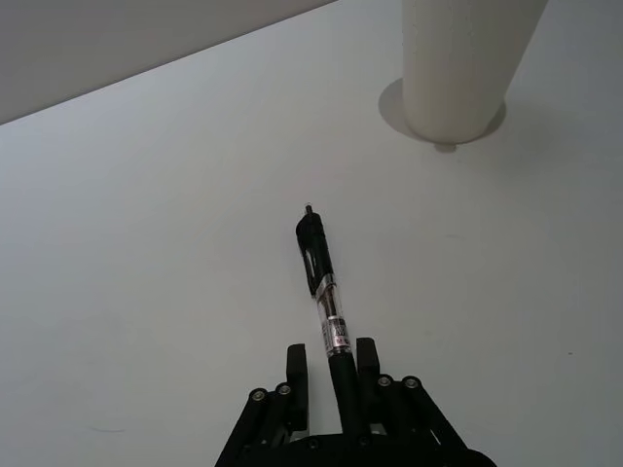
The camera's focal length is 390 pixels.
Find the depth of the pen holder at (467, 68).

Maybe 0.213 m.

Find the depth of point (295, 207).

Maybe 0.237 m.

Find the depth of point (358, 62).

Maybe 0.322 m.

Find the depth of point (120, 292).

Maybe 0.207 m.

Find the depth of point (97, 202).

Maybe 0.240 m.

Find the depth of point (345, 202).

Maybe 0.238 m.

